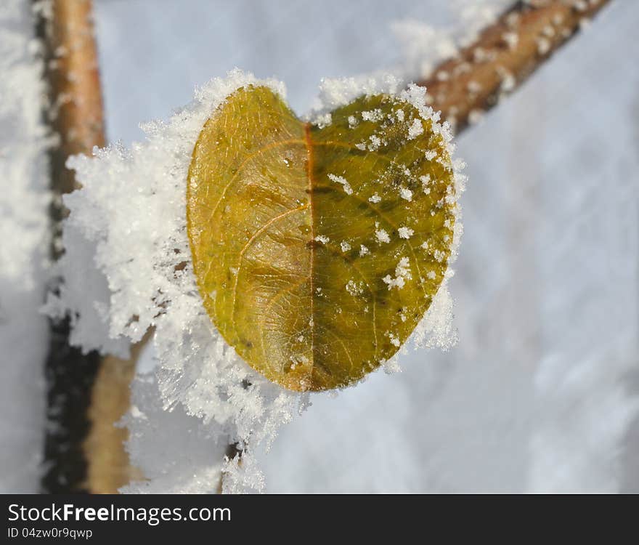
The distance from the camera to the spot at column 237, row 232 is 8 centimetres.
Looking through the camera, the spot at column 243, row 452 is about 10 centimetres away.
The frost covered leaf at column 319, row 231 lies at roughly 9 centimetres from the camera.
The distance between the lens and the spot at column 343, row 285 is 9 centimetres.
